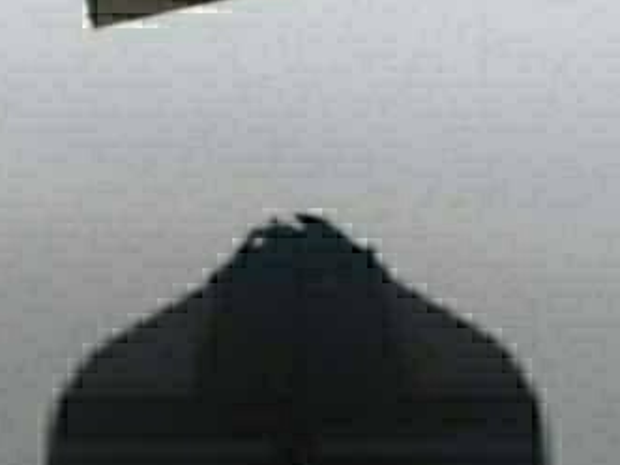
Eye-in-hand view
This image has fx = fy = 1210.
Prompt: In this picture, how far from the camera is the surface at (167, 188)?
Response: 74.4 cm.

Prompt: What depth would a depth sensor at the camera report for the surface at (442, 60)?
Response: 80.6 cm.

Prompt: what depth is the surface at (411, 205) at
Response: 72.4 cm.

